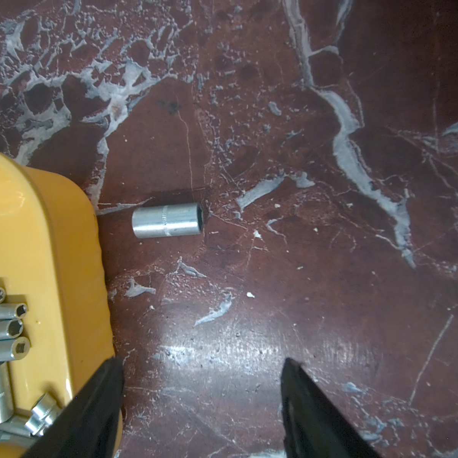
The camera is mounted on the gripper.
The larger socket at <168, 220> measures 0.02 m across.
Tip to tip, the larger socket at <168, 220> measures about 0.05 m.
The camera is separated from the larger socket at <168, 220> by 0.17 m.
